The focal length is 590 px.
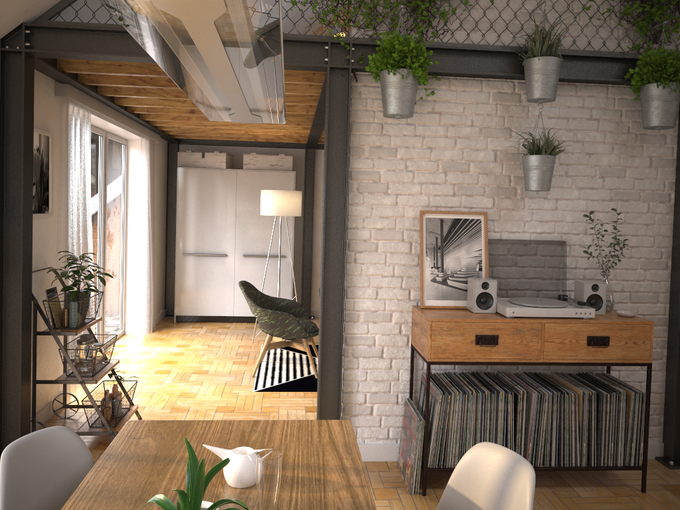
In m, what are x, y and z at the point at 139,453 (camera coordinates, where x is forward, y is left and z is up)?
(1.83, 0.62, -0.69)

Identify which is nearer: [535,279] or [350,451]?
[350,451]

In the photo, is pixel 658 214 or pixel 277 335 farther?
pixel 277 335

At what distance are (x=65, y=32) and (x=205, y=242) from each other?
14.6ft

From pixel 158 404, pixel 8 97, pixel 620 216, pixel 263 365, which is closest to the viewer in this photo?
pixel 8 97

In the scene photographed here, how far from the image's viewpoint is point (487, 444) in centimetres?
183

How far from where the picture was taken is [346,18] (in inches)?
135

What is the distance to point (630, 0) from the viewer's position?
362 centimetres

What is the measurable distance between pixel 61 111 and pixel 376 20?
235cm

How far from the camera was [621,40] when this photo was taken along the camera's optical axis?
3.61 metres

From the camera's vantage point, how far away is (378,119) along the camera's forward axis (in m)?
3.53

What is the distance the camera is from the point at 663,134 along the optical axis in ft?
12.1

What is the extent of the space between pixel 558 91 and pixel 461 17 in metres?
0.75

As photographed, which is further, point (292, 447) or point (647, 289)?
point (647, 289)

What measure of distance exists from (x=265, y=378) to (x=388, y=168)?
8.47 feet

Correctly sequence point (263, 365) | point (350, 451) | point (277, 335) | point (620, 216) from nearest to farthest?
point (350, 451)
point (620, 216)
point (277, 335)
point (263, 365)

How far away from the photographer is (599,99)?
364cm

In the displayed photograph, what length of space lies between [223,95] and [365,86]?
2056 mm

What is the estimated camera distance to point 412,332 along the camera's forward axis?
3544 millimetres

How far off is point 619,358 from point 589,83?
1.65 m

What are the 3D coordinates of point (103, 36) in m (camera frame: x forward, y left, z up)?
(3.33, 1.34, 1.09)

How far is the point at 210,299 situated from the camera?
760 centimetres

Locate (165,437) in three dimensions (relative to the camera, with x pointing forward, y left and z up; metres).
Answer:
(1.95, 0.58, -0.69)
